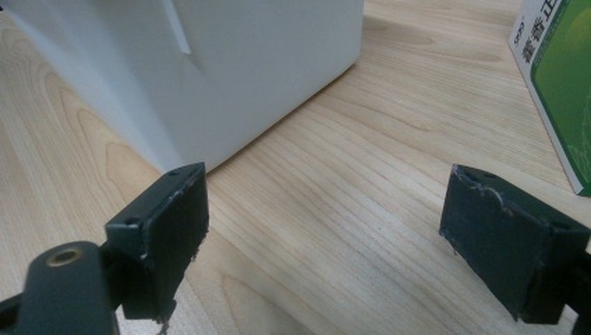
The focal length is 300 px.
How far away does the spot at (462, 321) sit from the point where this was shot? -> About 0.10 m.
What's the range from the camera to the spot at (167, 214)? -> About 0.07 m.
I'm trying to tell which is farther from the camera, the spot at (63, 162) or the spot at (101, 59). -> The spot at (63, 162).
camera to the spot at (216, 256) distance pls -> About 0.13 m.
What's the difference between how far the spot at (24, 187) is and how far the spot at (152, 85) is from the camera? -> About 0.06 m.
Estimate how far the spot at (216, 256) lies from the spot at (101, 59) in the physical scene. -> About 0.09 m.
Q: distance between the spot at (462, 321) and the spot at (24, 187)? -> About 0.23 m.
